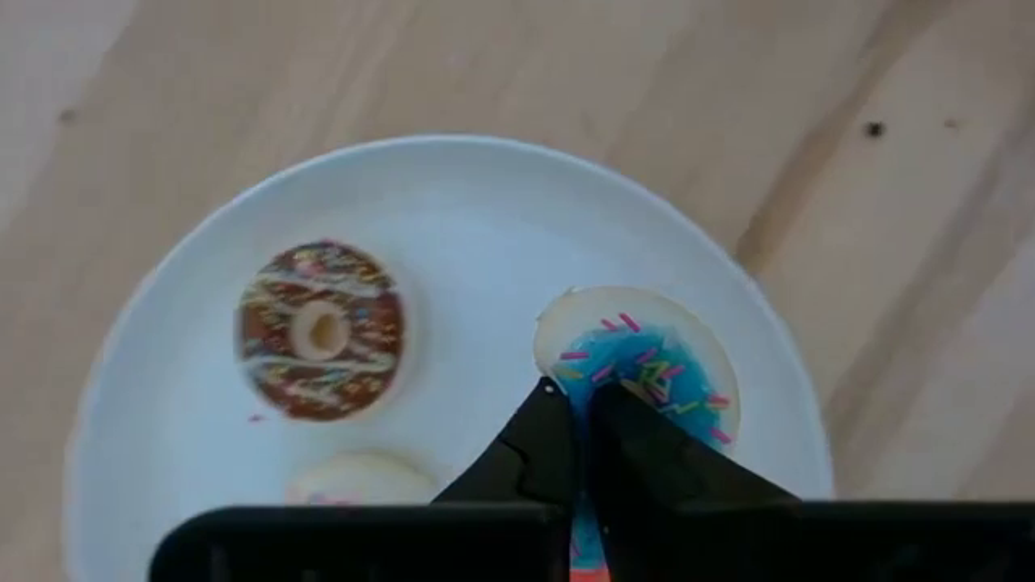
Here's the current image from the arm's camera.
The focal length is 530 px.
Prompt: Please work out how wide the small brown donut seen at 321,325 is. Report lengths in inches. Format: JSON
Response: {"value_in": 1.7}

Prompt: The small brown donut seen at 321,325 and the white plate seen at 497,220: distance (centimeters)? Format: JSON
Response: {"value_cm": 5.3}

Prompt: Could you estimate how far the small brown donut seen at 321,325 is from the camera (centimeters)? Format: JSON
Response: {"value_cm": 13.5}

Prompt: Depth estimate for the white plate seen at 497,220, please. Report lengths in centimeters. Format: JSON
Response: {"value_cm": 13.9}

